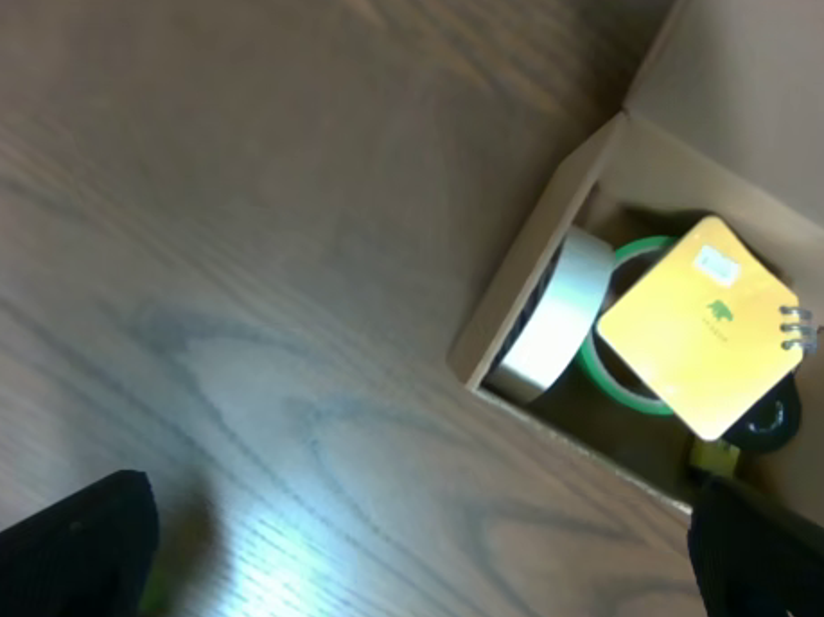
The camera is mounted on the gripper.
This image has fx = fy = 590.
Does the box near x=799, y=128 need to be pushed right or left to be horizontally centred in the photo?
Left
As seen in the frame, on which horizontal side of the green tape roll near x=652, y=244 are the fingertips?
Left
Judging by the image, which way, down or up, should the box near x=799, y=128 go to reach the green tape roll near x=652, y=244?
Down
